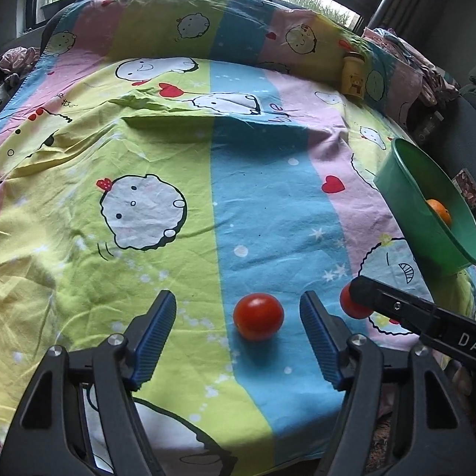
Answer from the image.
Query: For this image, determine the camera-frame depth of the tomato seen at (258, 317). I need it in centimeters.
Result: 13.1cm
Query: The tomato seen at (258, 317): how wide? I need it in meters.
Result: 0.032m
